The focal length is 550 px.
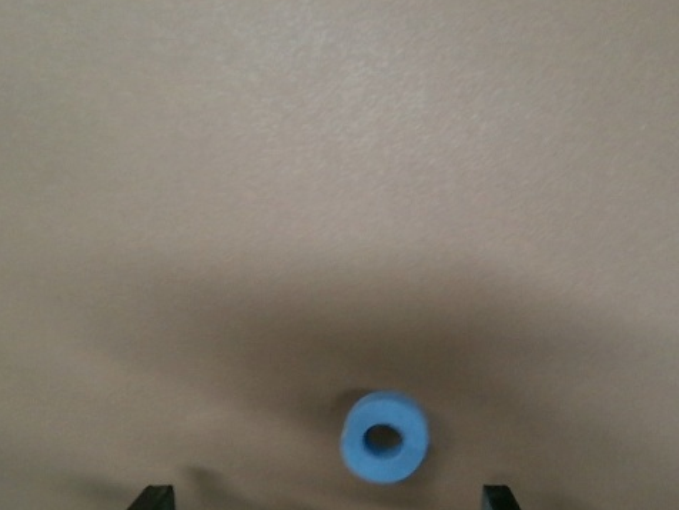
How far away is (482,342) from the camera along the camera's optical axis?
0.156 m

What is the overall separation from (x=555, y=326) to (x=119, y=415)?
131 mm

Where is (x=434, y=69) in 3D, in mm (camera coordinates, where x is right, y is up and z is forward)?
(26, 50, 152)

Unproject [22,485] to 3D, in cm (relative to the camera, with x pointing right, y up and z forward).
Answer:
(-9.8, -7.1, 17.0)

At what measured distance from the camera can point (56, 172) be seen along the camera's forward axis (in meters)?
0.162

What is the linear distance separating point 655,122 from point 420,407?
0.103 meters

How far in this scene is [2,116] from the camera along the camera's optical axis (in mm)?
162

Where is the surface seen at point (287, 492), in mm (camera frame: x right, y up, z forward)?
(-16, -72, 164)

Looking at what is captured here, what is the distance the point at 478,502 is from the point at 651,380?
0.203ft

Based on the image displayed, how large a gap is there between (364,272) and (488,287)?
3.5cm

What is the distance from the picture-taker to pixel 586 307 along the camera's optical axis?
0.503 ft

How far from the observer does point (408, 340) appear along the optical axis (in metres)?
0.158

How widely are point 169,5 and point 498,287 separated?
0.393ft

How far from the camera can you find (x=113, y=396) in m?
0.165

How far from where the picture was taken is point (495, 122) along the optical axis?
0.152 meters

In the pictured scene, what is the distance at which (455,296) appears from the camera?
15.6 centimetres

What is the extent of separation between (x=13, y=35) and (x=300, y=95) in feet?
0.267

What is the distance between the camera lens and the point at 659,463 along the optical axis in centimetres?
15.5
